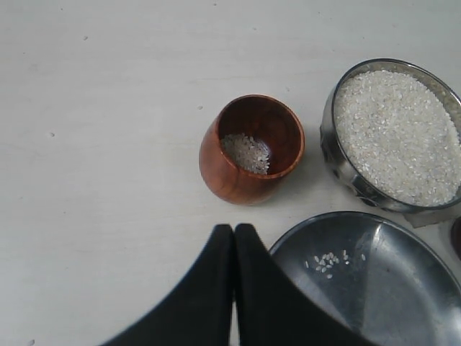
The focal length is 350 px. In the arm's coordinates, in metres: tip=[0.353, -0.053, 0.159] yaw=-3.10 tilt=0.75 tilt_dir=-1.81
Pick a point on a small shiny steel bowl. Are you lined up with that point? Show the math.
Small shiny steel bowl: at (372, 196)
Going straight down, the gripper lands at: (175, 271)
Gap right in the picture ~ 0.141 m
Gap up in the picture ~ 0.055 m
Picture right, in the arm's axes = (cos(yaw), sin(yaw)) = (cos(-3.10), sin(-3.10)) = (-0.999, -0.042)
Picture up, in the arm's axes = (-sin(yaw), cos(yaw)) = (0.042, -0.999)
Move = gap right * picture right + gap up * picture up = 0.141 * (-0.999, -0.042) + 0.055 * (0.042, -0.999) = (-0.139, -0.061) m
Goal = tip + move = (0.353, -0.053) + (-0.139, -0.061) = (0.214, -0.114) m
Distance to move = sqrt((-0.139)**2 + (-0.061)**2) = 0.152 m
Lined up (within 0.02 m)? 0.152 >= 0.02, so no
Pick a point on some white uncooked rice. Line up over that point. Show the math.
White uncooked rice: at (397, 133)
Going straight down, the gripper lands at: (175, 271)
Gap right in the picture ~ 0.175 m
Gap up in the picture ~ 0.112 m
Picture right, in the arm's axes = (cos(yaw), sin(yaw)) = (cos(-3.10), sin(-3.10)) = (-0.999, -0.042)
Picture up, in the arm's axes = (-sin(yaw), cos(yaw)) = (0.042, -0.999)
Move = gap right * picture right + gap up * picture up = 0.175 * (-0.999, -0.042) + 0.112 * (0.042, -0.999) = (-0.170, -0.119) m
Goal = tip + move = (0.353, -0.053) + (-0.170, -0.119) = (0.183, -0.172) m
Distance to move = sqrt((-0.170)**2 + (-0.119)**2) = 0.208 m
Lined up before the move (within 0.02 m)? 0.208 >= 0.02, so no
